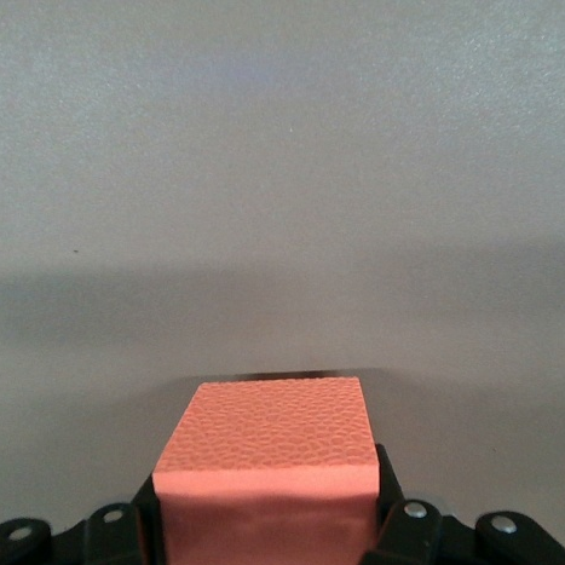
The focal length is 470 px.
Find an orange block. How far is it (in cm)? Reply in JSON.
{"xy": [265, 477], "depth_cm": 12.2}
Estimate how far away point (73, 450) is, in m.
0.201
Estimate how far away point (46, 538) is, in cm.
10.5
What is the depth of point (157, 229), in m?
0.180
